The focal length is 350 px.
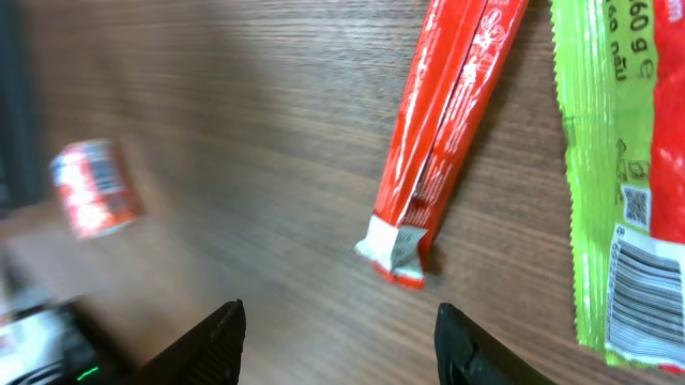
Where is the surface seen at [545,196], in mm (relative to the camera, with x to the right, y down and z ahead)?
(70, 2, 117)

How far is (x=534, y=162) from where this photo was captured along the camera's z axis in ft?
0.38

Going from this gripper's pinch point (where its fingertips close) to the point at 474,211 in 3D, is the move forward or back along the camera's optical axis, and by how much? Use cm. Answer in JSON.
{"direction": "forward", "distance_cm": 3.6}

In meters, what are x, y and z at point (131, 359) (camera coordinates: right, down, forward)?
(-0.229, 0.186, 0.378)

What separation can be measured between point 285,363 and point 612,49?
0.726 feet

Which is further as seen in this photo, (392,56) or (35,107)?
(35,107)

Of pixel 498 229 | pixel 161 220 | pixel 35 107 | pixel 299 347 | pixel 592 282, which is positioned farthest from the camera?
pixel 35 107

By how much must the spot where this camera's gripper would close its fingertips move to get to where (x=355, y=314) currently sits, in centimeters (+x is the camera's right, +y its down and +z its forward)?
(0.9, 2.8, 8.1)

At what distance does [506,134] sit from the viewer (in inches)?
4.69

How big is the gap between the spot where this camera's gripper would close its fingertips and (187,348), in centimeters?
4.1

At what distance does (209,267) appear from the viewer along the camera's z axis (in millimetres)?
245

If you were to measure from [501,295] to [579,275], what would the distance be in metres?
0.03

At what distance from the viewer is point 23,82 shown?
1.242 feet

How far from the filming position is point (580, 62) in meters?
0.10

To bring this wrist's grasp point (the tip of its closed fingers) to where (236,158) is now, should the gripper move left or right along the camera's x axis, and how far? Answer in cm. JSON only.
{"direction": "left", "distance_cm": 6.1}

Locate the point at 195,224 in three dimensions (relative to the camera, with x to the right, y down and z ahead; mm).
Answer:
(-101, 23, 244)

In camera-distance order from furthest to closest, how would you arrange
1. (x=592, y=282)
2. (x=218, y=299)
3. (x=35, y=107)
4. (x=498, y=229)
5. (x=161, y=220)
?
(x=35, y=107), (x=161, y=220), (x=218, y=299), (x=498, y=229), (x=592, y=282)

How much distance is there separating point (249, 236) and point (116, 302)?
10.16 inches

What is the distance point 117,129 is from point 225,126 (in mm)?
141

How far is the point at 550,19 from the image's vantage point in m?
0.11

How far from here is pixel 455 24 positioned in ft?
0.35

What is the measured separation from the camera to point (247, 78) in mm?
185

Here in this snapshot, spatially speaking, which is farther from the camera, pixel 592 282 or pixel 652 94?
pixel 592 282

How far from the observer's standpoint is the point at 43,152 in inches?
15.68

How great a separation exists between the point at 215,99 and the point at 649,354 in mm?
215

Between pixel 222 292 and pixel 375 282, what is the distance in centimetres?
12.9

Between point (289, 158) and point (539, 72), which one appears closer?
point (539, 72)
